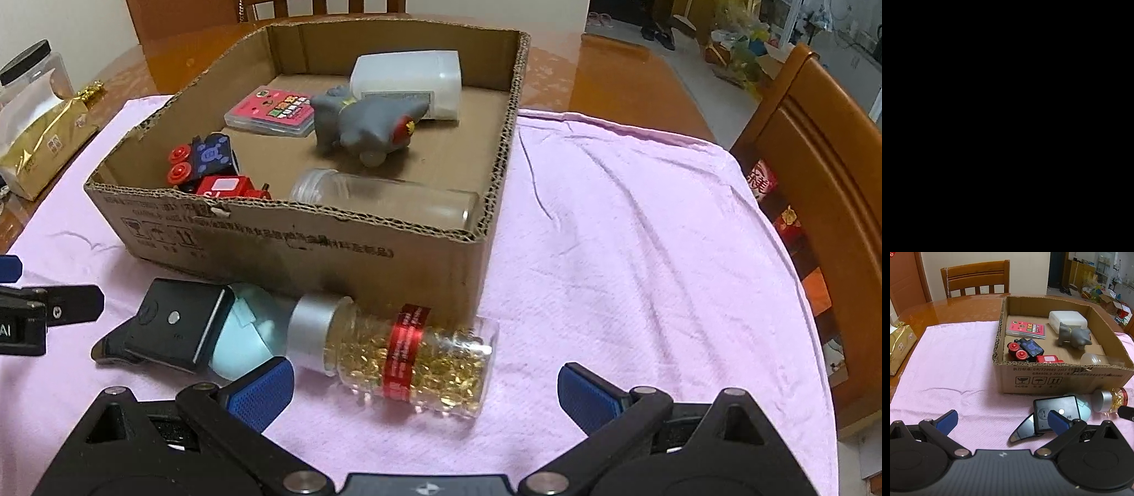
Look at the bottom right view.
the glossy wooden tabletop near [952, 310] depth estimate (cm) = 42.8
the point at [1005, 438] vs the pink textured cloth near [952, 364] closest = point at [1005, 438]
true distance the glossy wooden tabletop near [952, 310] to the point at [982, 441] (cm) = 44.2
